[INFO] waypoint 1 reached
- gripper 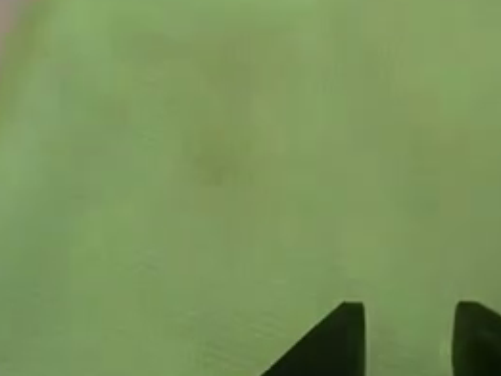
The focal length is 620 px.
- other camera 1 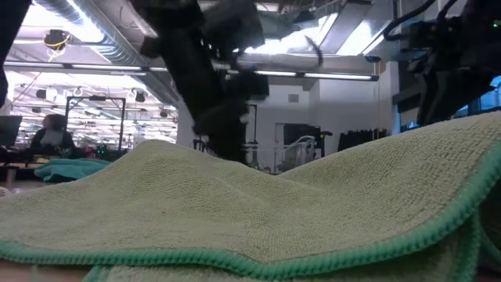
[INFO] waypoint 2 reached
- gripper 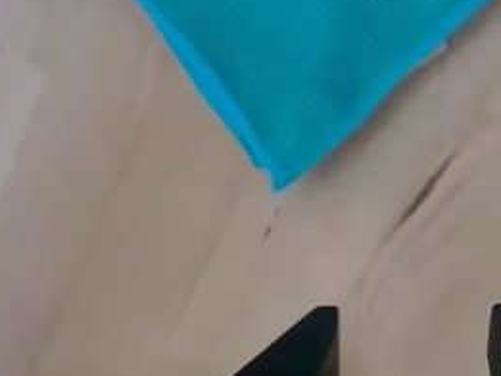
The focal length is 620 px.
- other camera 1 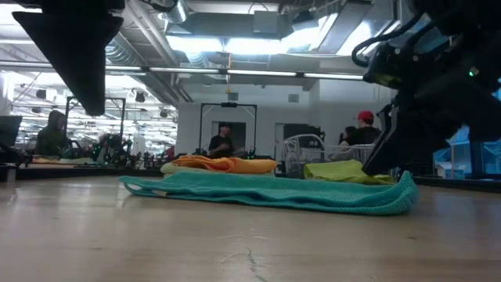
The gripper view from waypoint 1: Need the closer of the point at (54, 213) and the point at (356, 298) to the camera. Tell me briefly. The point at (356, 298), it seems.
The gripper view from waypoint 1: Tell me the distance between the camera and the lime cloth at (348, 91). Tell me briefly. Around 5.5 inches.
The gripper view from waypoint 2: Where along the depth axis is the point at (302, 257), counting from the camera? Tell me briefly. About 7.9 inches from the camera.
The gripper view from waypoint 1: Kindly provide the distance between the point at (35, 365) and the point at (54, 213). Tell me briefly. The distance is about 1.4 inches.
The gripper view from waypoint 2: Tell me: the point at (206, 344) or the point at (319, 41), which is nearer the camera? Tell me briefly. Should be the point at (319, 41).
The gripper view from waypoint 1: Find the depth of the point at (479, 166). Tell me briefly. It's roughly 5.1 inches from the lens.
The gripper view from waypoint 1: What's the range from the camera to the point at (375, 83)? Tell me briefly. Approximately 5.5 inches.
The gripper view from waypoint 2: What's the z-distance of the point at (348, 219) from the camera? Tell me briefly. It's roughly 7.5 inches from the lens.
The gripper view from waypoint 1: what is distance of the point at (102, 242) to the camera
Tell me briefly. 5.9 inches.
